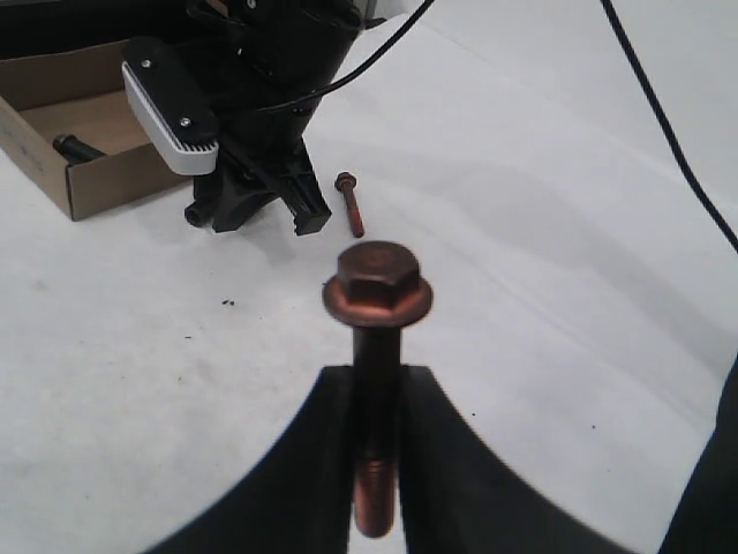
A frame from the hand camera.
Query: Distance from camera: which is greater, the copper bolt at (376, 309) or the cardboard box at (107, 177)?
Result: The cardboard box.
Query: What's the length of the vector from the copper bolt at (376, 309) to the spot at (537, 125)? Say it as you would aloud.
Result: Sixty-eight centimetres.
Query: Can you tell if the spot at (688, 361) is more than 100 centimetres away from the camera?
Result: No.
